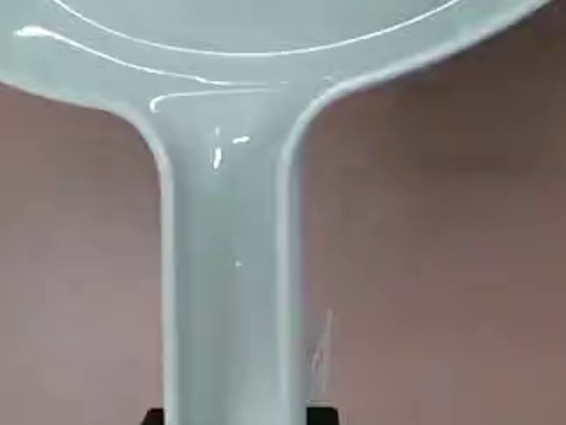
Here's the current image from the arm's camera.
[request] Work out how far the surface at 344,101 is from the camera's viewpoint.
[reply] 255 millimetres
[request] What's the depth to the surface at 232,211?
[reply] 140 millimetres
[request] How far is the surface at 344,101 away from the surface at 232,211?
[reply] 126 millimetres
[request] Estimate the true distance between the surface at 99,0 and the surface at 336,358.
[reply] 167 millimetres
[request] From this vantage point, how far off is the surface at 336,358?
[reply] 279 millimetres
